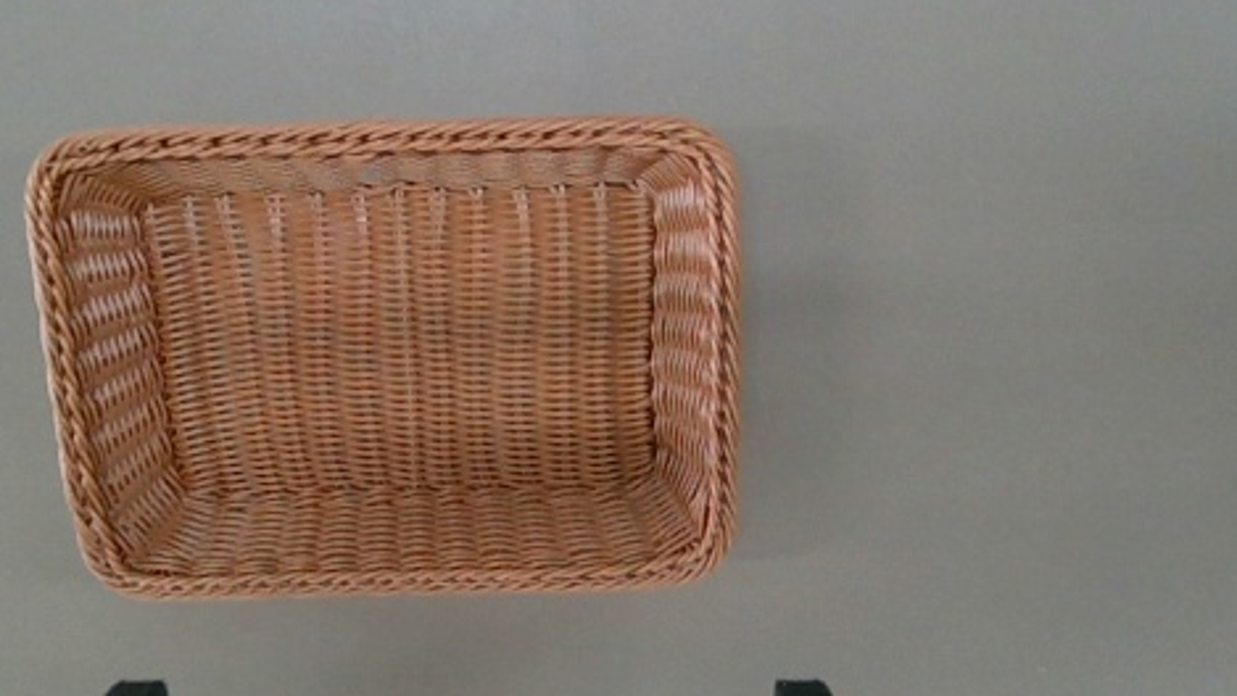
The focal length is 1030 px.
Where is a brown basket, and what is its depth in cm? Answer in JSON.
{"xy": [362, 357], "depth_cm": 56.5}
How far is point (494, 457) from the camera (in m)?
0.580
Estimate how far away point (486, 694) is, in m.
0.618
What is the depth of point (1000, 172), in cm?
54.9
